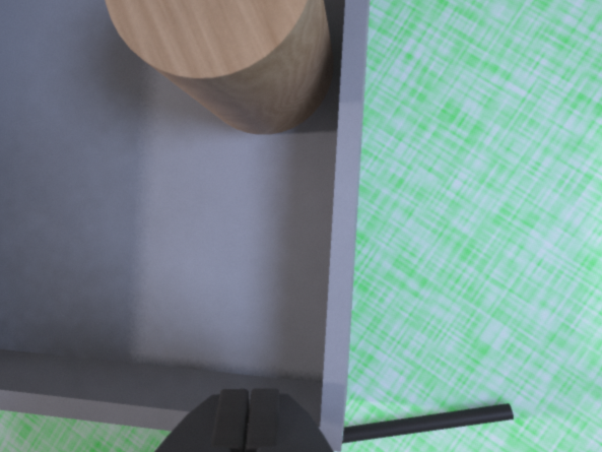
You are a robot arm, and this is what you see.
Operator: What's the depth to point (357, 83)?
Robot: Its depth is about 0.130 meters.
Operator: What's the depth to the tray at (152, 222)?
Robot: Its depth is about 0.177 meters.
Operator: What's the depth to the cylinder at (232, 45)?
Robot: Its depth is about 0.106 meters.
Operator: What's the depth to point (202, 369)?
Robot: Its depth is about 0.174 meters.
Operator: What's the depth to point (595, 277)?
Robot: Its depth is about 0.160 meters.
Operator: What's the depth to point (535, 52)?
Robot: Its depth is about 0.163 meters.
